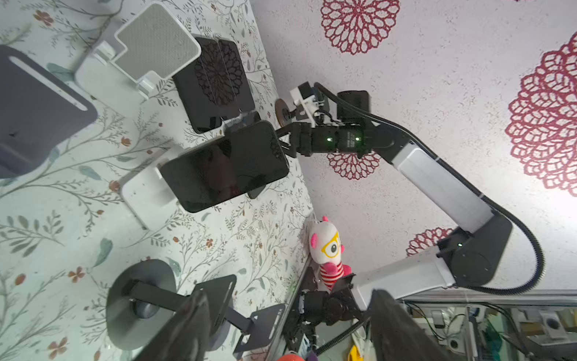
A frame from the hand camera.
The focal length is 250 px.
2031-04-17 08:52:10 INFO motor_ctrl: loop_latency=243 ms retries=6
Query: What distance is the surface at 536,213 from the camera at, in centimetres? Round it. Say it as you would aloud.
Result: sixty-six centimetres
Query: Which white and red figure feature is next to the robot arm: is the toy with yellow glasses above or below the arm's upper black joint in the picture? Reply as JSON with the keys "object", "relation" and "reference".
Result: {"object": "toy with yellow glasses", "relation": "below", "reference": "upper black joint of the robot arm"}
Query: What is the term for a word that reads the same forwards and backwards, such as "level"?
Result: A palindrome
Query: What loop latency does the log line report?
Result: 243 ms
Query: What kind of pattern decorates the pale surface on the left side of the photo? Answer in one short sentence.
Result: The pale surface has a floral pattern of leafy sprigs and small reddish flowers.
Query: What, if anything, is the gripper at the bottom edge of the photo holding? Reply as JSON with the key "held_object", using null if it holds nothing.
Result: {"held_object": null}
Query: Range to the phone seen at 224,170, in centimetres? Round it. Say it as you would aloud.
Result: thirty centimetres
